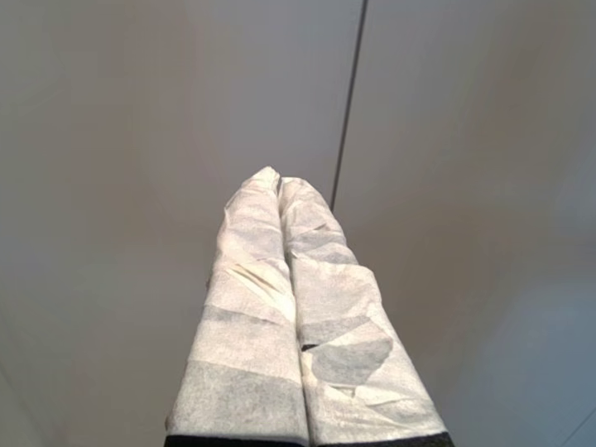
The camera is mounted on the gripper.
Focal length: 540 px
[request] How far off is the beige cabinet doors at (113, 126) from whoever took this picture? No need to be exact. Reply in plain English.
[reply] 20 inches, roughly.
[request] So which is further, pixel (213, 11) or pixel (72, 270)? Reply in plain English.
[reply] I'd go with pixel (72, 270).
[request] I want to know how far pixel (380, 36) is from the camera. No need to be exact. Reply in plain English.
[reply] About 18 inches from the camera.
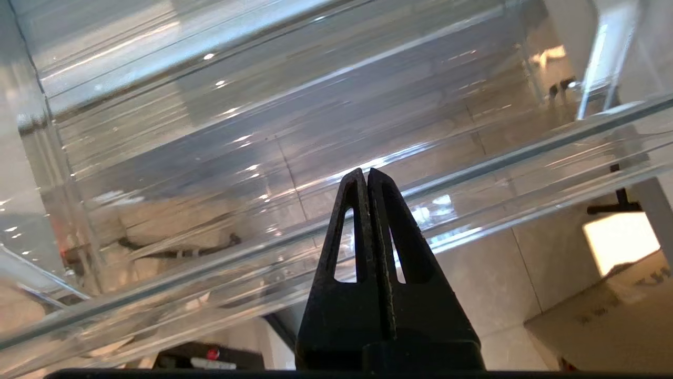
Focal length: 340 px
[request] How far off is pixel (450, 259) from whoever took this picture? No need to be exact. Reply in plain English.
[reply] 43 inches, roughly.
